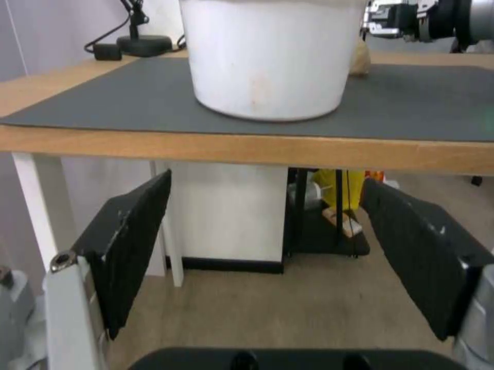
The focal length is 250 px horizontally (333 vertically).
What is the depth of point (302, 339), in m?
1.003
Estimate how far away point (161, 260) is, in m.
1.169
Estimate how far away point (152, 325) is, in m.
1.032
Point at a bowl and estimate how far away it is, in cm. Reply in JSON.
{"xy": [272, 57], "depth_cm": 24.4}
